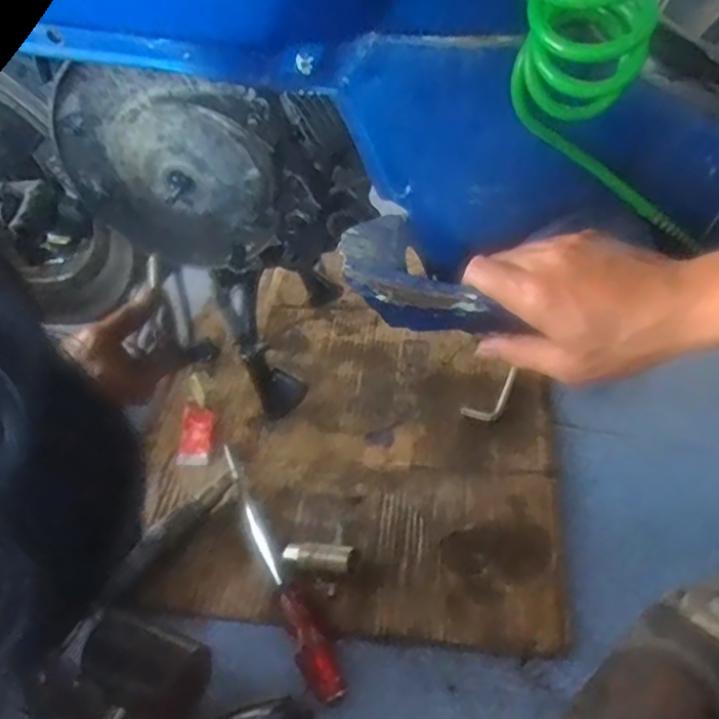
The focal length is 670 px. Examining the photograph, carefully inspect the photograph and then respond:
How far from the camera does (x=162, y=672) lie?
0.525m

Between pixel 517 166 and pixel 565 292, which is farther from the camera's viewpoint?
pixel 517 166

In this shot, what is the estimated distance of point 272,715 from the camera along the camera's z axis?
0.534m

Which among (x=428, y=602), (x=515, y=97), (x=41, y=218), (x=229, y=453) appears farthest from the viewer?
(x=229, y=453)

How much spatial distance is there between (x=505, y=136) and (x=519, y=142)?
0.011m

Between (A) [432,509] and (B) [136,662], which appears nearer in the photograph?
(B) [136,662]

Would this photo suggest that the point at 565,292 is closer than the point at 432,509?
Yes

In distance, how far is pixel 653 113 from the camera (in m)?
0.445

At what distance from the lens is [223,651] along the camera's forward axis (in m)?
0.576

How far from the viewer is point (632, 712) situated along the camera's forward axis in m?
0.297

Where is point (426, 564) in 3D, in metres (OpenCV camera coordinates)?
(0.060, 0.184, 0.605)

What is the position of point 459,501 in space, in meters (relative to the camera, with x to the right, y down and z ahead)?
(0.096, 0.137, 0.651)

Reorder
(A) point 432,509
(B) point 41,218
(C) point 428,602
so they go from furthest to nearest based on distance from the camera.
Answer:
(A) point 432,509
(C) point 428,602
(B) point 41,218

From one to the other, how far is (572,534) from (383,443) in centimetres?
20.3

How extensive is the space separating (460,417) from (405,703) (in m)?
0.289

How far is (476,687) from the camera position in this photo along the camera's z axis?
539 mm

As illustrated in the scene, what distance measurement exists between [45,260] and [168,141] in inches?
14.68

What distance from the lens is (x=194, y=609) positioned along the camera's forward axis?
1.988 ft

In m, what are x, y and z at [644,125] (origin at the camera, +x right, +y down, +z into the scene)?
(0.189, -0.155, 0.445)

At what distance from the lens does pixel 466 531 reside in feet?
2.055

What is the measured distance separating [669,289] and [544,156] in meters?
0.132

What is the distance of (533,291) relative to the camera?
38.2 cm

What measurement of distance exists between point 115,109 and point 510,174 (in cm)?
28.6
